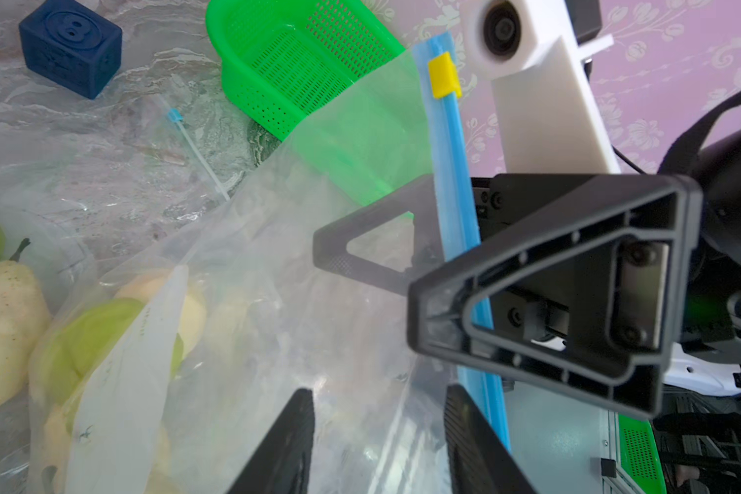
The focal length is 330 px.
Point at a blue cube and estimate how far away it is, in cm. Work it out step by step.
Position in the image: (70, 41)
Edges: (50, 78), (90, 10)
Size in pixels = sqrt((90 - 50)**2 + (78 - 10)**2) = 79 px
Actual size ~ 7.2 cm
Depth = focal length * actual size / size in pixels = 330 * 7.2 / 79 = 30.1 cm
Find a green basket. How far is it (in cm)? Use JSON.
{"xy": [297, 37], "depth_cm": 54.1}
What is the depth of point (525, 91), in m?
0.137
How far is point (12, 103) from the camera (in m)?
0.298
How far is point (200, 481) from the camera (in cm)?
29.1
